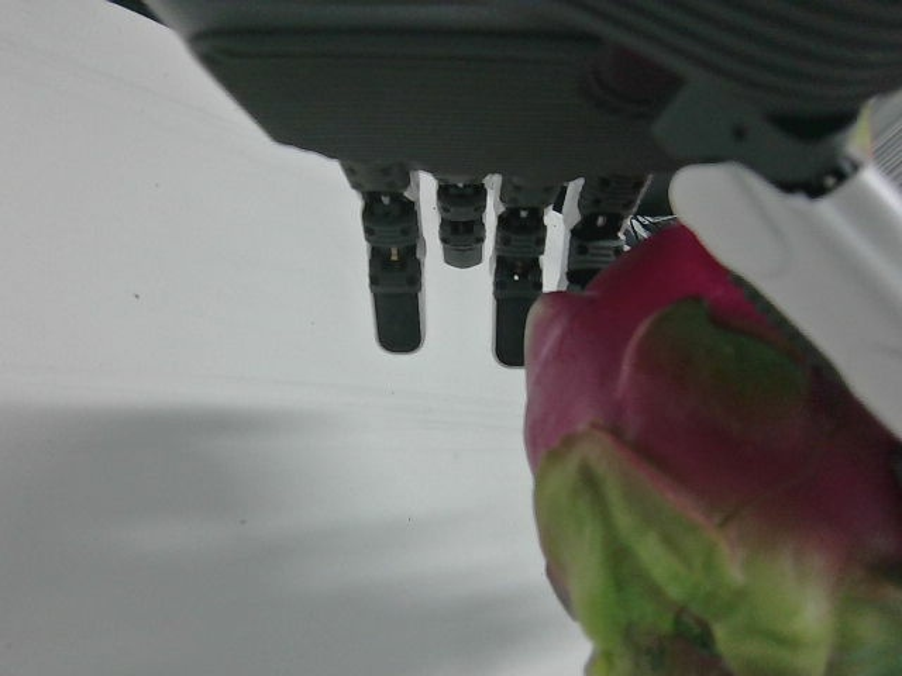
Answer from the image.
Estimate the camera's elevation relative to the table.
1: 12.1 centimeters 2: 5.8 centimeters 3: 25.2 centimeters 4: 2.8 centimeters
3
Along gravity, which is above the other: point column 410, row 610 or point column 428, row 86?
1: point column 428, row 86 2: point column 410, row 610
1
